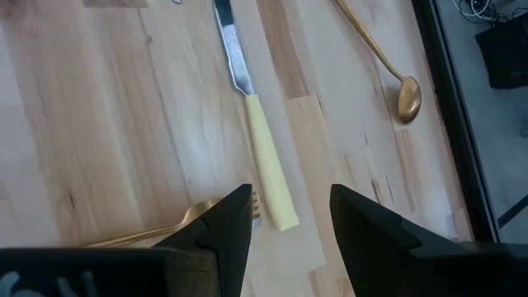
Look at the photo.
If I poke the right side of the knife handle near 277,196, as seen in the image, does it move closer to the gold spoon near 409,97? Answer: No
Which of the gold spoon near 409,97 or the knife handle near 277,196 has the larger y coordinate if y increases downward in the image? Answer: The knife handle
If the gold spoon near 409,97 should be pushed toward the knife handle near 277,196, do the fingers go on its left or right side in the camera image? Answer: Right
